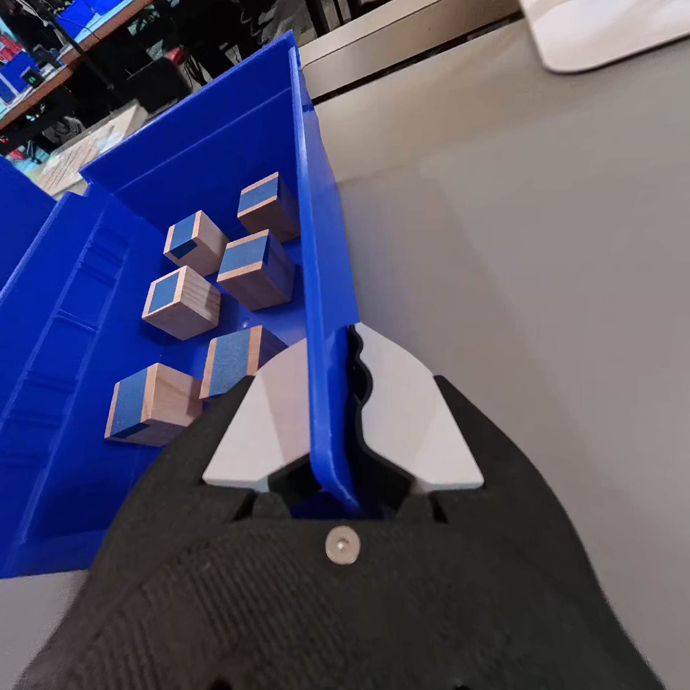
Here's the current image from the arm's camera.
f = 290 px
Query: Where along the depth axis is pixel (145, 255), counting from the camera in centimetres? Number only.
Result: 27.4
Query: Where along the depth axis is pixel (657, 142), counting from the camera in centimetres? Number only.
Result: 17.6
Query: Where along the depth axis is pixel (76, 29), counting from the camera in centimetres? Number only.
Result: 144.9
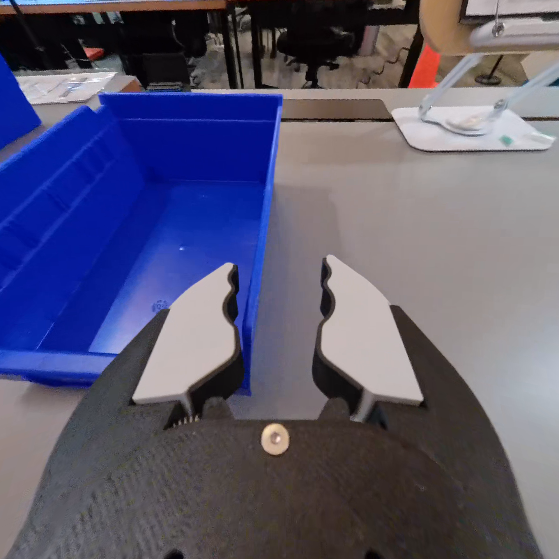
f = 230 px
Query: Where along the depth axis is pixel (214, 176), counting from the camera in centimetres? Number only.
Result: 33.4
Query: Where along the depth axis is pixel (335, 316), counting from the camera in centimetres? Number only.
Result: 8.7
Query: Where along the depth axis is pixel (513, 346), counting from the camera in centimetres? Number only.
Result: 19.7
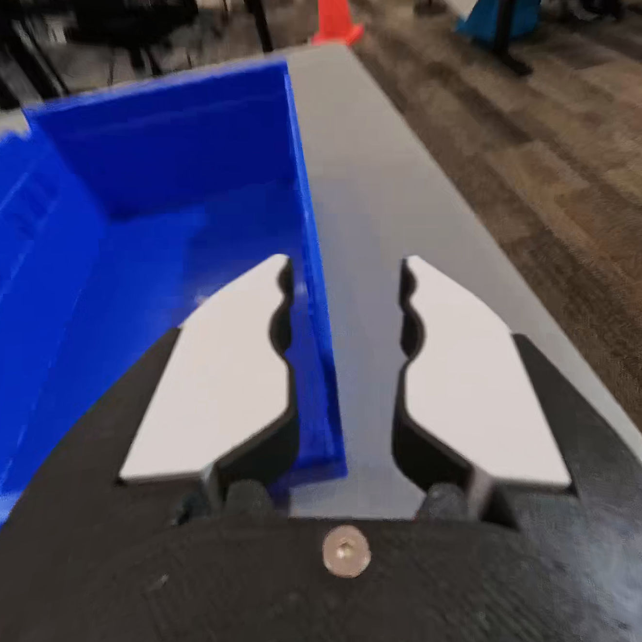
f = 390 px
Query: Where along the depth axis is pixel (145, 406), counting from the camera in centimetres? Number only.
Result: 7.9
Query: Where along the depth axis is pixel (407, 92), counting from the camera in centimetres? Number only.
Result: 191.6
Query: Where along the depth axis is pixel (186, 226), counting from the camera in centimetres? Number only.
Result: 35.4
